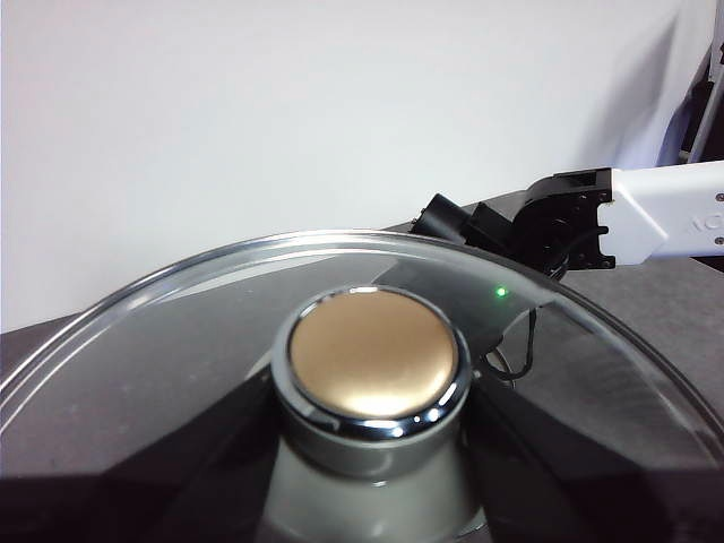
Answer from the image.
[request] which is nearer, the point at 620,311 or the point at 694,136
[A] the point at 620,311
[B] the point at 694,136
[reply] A
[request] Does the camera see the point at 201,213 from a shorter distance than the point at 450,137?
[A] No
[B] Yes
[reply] B
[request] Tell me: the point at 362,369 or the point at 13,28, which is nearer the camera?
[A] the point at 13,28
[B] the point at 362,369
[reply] B
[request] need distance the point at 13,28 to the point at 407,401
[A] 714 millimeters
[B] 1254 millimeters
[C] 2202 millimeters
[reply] A
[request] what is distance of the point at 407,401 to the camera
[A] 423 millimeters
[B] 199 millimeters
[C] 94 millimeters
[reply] C
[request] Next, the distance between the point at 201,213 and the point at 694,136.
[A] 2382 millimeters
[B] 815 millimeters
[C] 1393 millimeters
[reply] C
